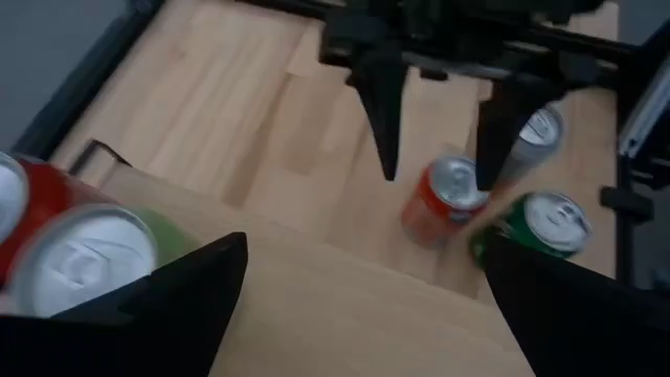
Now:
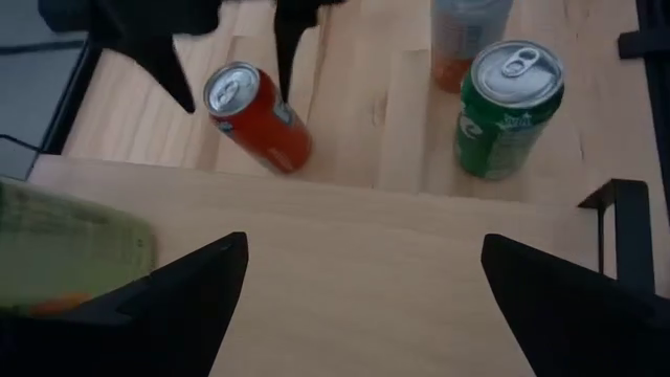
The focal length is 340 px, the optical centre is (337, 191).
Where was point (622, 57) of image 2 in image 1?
[602, 203]
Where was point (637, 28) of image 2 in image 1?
[614, 186]
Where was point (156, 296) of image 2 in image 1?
on the gripper
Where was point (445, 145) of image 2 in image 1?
[462, 235]
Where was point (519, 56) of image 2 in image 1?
[562, 208]
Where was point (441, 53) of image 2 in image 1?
hidden
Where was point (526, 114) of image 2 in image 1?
[559, 254]
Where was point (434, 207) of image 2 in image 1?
[498, 322]
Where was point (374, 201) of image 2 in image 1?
[451, 304]
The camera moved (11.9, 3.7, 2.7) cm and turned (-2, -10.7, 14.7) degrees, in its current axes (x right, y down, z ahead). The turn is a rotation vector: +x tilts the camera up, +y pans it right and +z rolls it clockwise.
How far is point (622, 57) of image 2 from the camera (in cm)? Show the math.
In image 1: (602, 203)
Lens distortion: small
Without the rotation = (602, 203) rotated by (2, 10.7, -14.7) degrees = (715, 102)
Disparity in x = 715 − 622 = 93 px
Pixels from centre = 715 − 337 = 378 px
Depth = (focal length × move right − pixels from centre × move ahead) / disparity = (340 × 11.9 − 378 × 2.7) / 93 = (4046 − 1020.6) / 93 = 3025.4 / 93 = 32.5 cm
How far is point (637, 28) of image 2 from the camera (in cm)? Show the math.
In image 1: (614, 186)
Lens distortion: small
Without the rotation = (614, 186) rotated by (2, 10.7, -14.7) degrees = (727, 78)
Disparity in x = 727 − 637 = 90 px
Pixels from centre = 727 − 337 = 390 px
Depth = (focal length × move right − pixels from centre × move ahead) / disparity = (340 × 11.9 − 390 × 2.7) / 90 = (4046 − 1053) / 90 = 2993 / 90 = 33.3 cm
